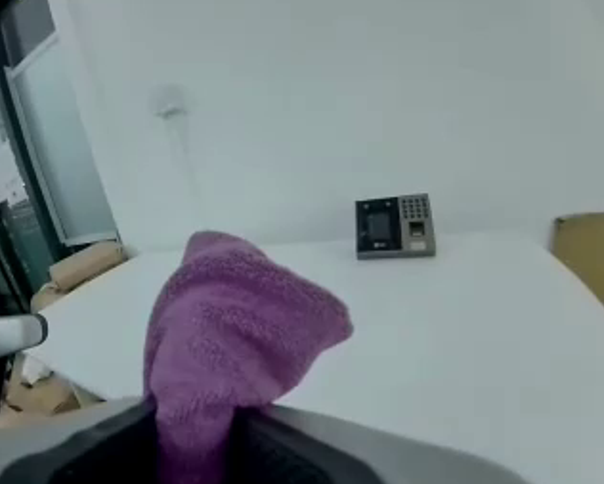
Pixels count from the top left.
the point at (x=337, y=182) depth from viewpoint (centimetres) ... 85.1
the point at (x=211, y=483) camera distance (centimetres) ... 8.1
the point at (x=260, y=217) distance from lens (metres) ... 0.910
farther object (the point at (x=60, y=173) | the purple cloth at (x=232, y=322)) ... point at (x=60, y=173)
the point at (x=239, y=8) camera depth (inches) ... 27.7
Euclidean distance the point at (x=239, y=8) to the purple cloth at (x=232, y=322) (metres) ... 0.930
